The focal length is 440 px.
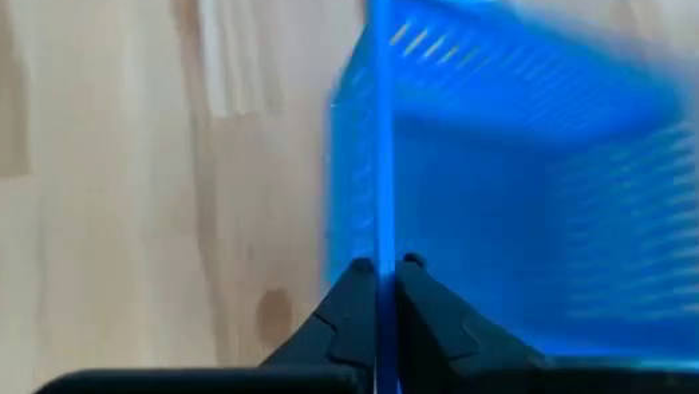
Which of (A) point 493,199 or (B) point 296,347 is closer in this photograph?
(B) point 296,347

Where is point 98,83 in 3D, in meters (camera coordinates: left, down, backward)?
(0.130, -0.059, -0.222)

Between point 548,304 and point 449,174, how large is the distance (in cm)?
8.4

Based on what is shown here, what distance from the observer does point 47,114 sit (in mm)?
217

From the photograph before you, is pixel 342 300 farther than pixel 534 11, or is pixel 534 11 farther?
pixel 534 11

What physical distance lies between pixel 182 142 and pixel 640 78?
0.730 ft

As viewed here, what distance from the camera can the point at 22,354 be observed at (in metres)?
0.199

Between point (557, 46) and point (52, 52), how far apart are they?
245mm

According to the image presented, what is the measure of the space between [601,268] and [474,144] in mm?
93

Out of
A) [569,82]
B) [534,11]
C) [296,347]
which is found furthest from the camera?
[534,11]

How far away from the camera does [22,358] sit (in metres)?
0.199

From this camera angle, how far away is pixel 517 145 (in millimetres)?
232

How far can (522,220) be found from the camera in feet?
0.741

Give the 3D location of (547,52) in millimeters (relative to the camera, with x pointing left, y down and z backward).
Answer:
(-81, -59, -182)

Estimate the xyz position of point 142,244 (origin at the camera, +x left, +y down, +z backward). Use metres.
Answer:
(0.102, 0.023, -0.211)

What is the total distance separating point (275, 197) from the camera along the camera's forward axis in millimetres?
221

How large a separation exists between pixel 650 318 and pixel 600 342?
0.025 m

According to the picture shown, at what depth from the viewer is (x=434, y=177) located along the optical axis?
8.21 inches

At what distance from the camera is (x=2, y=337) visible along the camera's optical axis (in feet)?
0.654

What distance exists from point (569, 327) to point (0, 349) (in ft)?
0.907

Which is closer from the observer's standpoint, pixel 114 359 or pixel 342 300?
pixel 342 300

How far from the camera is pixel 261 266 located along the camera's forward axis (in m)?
0.216

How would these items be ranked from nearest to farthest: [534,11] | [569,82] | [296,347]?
[296,347] < [569,82] < [534,11]
